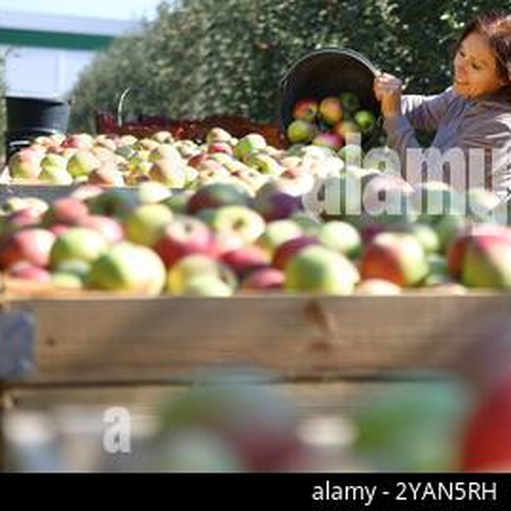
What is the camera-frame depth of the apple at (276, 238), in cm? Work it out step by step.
Opposite edges: (259, 245), (296, 222)
Real size parallel to the image plane ≈ 8.0 cm
Apparent size = √((296 − 259)² + (245 − 222)²) = 44 px
Focal length ≈ 2370 px
Depth = focal length × real size / apparent size = 2370 × 8.0 / 44 = 430.9 cm
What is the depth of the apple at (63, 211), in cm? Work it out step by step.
Opposite edges: (47, 211), (89, 214)
Real size parallel to the image plane ≈ 8.2 cm
Apparent size = √((89 − 47)² + (214 − 211)²) = 42 px
Depth = focal length × real size / apparent size = 2370 × 8.2 / 42 = 462.7 cm
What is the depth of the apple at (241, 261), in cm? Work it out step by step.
Opposite edges: (219, 258), (270, 263)
Real size parallel to the image plane ≈ 9.0 cm
Apparent size = √((270 − 219)² + (263 − 258)²) = 51 px
Depth = focal length × real size / apparent size = 2370 × 9.0 / 51 = 418.2 cm
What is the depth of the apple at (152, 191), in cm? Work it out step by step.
Opposite edges: (137, 194), (171, 191)
Real size parallel to the image plane ≈ 7.9 cm
Apparent size = √((171 − 137)² + (194 − 191)²) = 34 px
Depth = focal length × real size / apparent size = 2370 × 7.9 / 34 = 550.7 cm
